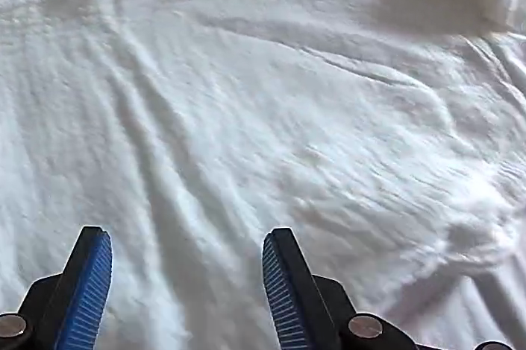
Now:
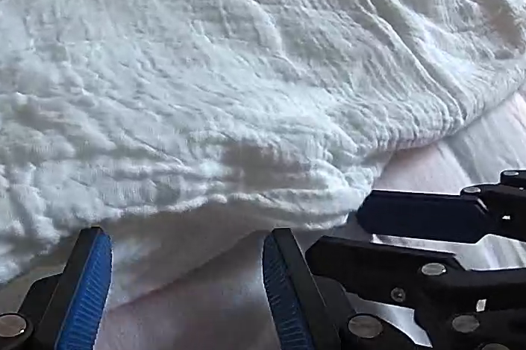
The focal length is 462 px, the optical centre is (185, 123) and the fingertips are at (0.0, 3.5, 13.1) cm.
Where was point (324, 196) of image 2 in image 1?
[496, 249]
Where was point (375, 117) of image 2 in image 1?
[521, 183]
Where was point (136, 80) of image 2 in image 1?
[374, 178]
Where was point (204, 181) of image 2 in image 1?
[438, 254]
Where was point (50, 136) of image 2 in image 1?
[346, 238]
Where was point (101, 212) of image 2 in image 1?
[393, 290]
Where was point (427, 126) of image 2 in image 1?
out of view
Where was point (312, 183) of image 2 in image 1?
[490, 241]
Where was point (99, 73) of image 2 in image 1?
[348, 174]
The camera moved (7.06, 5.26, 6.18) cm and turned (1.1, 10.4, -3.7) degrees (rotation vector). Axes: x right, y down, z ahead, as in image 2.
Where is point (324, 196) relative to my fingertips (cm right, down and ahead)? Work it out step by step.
Same point in image 1: (496, 249)
Lens distortion: too large to triangulate
Depth ≈ 15.2 cm
Right of the camera ≈ 4.8 cm
Down from the camera ≈ 2.5 cm
From the fingertips = (right, down, depth) − fingertips = (4.8, 2.5, 15.2) − (0.0, 3.5, 13.1) = (4.8, -1.0, 2.1) cm
Would closing now pinch that exact spot? no
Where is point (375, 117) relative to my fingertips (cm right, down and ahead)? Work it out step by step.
Same point in image 1: (521, 183)
Lens distortion: too large to triangulate
Depth ≈ 19.0 cm
Right of the camera ≈ 8.3 cm
Down from the camera ≈ -0.3 cm
From the fingertips = (right, down, depth) − fingertips = (8.3, -0.3, 19.0) − (0.0, 3.5, 13.1) = (8.3, -3.8, 5.9) cm
Would closing now pinch that exact spot? no
